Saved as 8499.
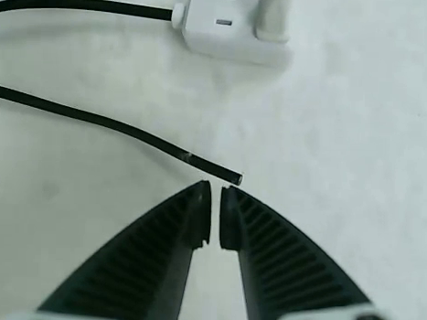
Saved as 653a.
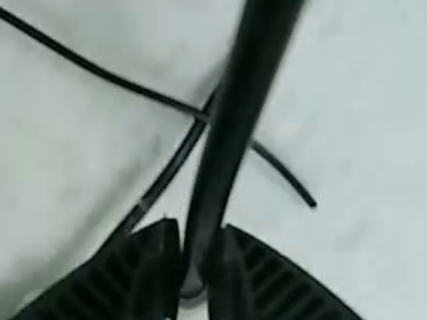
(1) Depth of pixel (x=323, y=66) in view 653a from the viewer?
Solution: 0.241 m
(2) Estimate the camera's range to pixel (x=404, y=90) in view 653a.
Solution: 0.250 m
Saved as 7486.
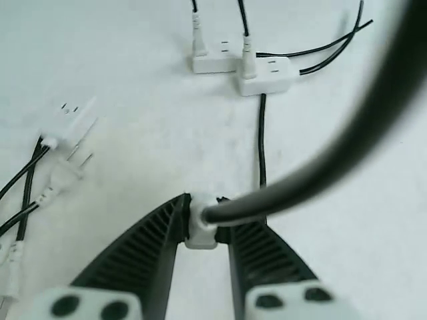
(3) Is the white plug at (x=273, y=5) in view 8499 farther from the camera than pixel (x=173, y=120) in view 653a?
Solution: no
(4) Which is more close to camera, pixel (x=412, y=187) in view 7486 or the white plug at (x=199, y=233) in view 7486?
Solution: the white plug at (x=199, y=233) in view 7486
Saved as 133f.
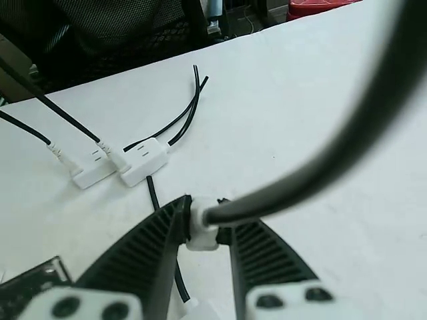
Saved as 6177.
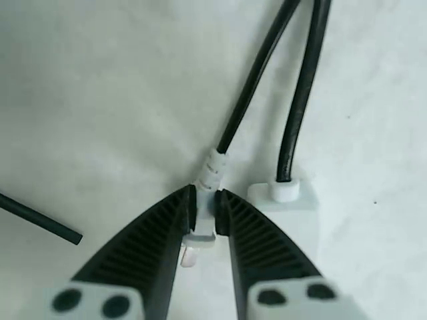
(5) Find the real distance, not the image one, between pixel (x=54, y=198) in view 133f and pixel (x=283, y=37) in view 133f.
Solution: 0.318 m
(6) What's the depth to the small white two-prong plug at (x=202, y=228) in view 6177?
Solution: 0.130 m
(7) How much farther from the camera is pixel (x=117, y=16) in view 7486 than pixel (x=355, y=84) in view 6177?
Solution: 0.249 m
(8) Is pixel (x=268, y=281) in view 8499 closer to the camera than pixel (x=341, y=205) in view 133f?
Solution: yes
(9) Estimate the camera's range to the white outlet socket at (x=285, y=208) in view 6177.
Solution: 0.122 m
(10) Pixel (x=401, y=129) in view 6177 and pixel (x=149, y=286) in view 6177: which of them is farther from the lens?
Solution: pixel (x=401, y=129) in view 6177
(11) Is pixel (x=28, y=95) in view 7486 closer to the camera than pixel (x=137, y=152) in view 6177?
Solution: no
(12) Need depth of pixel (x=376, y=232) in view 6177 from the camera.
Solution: 0.141 m
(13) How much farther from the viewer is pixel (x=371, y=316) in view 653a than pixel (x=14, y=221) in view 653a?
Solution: 0.036 m
